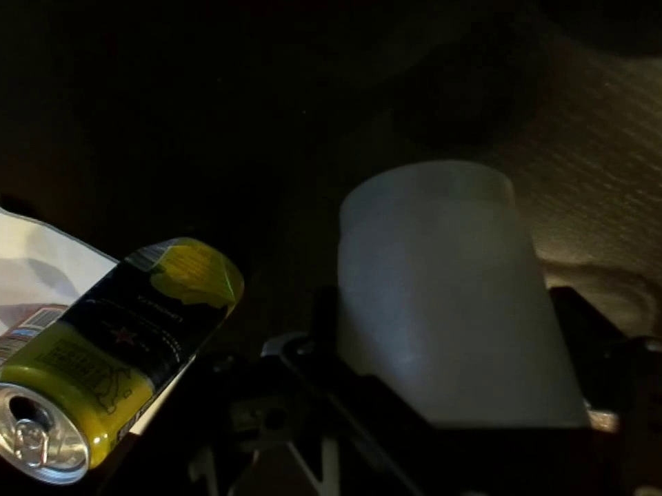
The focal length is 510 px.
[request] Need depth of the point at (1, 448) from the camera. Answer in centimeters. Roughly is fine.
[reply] About 22 centimeters.
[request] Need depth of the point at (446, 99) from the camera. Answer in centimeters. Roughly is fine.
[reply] About 25 centimeters.
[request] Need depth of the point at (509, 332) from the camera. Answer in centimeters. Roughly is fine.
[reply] About 12 centimeters.
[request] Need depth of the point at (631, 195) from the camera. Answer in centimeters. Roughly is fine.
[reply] About 24 centimeters.
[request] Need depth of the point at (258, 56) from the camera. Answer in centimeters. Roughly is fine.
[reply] About 26 centimeters.
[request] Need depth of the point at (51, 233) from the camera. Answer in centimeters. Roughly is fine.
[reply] About 35 centimeters.
